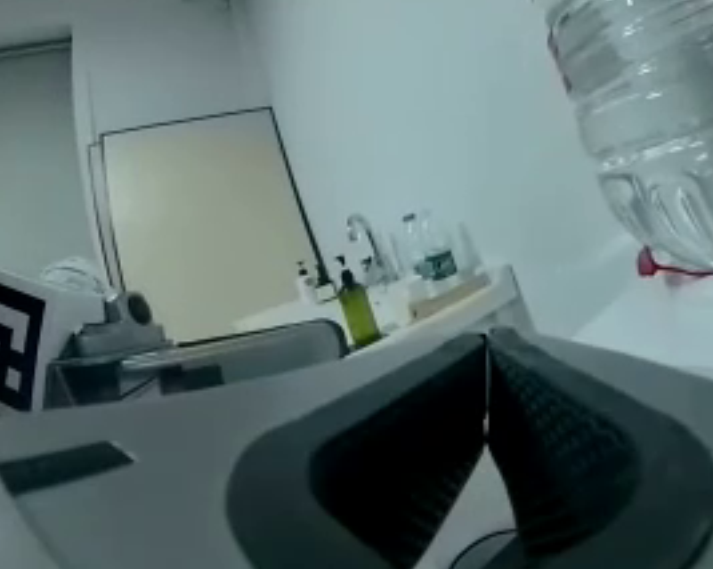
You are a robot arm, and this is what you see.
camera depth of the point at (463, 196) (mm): 911
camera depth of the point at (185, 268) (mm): 1933
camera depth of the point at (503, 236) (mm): 840
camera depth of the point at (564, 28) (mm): 243
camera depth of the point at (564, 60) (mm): 262
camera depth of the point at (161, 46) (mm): 2031
